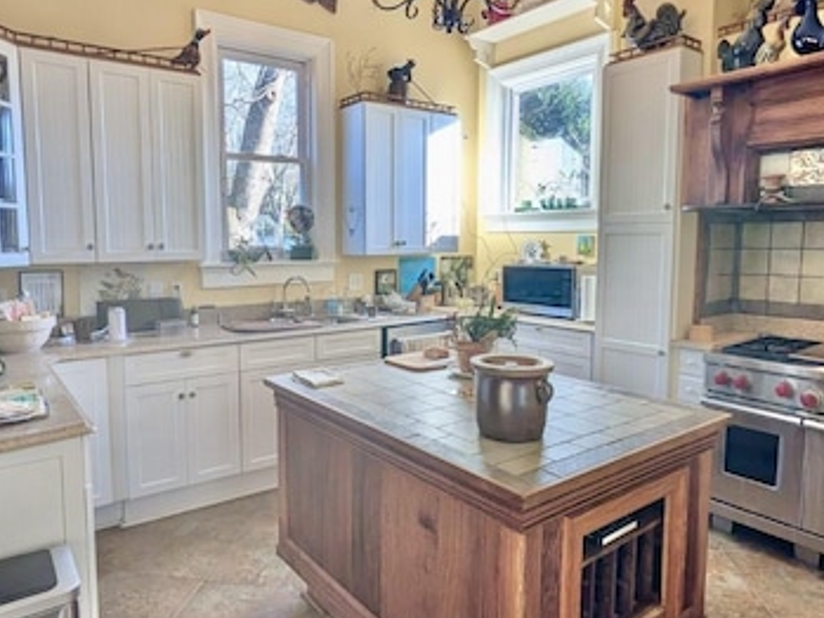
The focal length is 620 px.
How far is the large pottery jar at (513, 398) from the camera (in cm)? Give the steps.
Edges: (512, 352), (512, 444)
Physical size ≈ 25.4 cm
Size in pixels = 444 − 352 = 92 px
Depth = focal length × physical size / size in pixels = 620 × 25.4 / 92 = 171.2 cm
